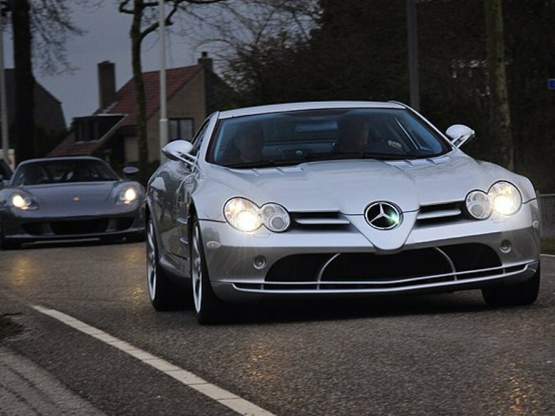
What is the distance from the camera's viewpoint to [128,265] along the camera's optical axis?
53.3 feet

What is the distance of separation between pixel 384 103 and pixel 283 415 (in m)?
5.18

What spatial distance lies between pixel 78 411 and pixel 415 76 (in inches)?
842

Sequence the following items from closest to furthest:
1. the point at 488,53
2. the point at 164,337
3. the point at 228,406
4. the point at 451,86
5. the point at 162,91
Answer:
the point at 228,406, the point at 164,337, the point at 488,53, the point at 451,86, the point at 162,91

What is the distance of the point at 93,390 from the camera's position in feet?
23.1

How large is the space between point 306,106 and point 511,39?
835 inches

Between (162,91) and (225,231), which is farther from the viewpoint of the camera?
(162,91)

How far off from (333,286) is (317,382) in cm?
219

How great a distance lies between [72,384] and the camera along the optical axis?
729 centimetres

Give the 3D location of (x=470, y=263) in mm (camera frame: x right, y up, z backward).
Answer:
(1178, -337, -9010)

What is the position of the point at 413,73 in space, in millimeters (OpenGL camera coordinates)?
(2505, 2488, -27220)

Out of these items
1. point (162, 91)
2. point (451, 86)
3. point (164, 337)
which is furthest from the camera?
point (162, 91)

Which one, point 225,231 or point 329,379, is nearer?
point 329,379

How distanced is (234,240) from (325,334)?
0.93 metres

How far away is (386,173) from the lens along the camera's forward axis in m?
9.29

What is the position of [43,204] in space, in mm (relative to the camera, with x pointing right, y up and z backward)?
(-3313, 54, -21094)

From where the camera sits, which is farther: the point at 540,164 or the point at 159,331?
the point at 540,164

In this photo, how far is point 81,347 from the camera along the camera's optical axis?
8.75 m

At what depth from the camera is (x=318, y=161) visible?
9.81 metres

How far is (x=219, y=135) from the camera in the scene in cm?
1050

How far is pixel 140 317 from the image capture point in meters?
10.4

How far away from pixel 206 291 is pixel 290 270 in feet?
1.97

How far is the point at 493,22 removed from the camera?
2474cm
